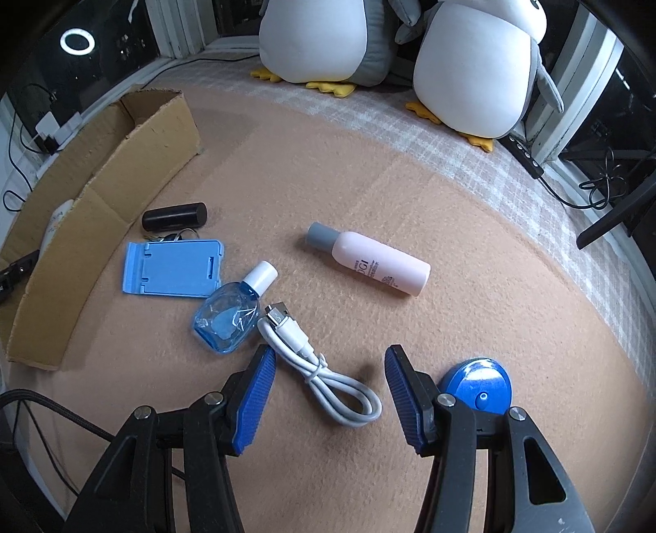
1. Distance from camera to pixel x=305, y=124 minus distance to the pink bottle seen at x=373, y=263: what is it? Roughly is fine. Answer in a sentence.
I'd say 68 mm.
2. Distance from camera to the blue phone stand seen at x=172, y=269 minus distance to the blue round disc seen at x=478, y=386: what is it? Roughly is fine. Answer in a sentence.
I'd say 26 mm.
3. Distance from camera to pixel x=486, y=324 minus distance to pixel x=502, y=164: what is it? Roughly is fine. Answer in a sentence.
I'd say -60 mm.
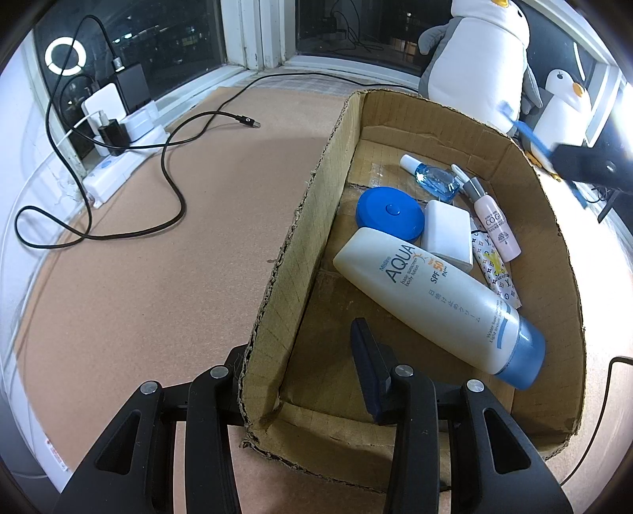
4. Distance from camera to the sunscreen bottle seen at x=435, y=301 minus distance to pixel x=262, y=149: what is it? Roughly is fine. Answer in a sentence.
I'd say -115 mm.
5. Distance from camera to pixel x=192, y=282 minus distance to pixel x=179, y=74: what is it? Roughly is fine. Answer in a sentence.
I'd say -137 mm.
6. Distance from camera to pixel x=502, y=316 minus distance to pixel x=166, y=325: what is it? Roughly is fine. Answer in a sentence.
I'd say -36 mm.
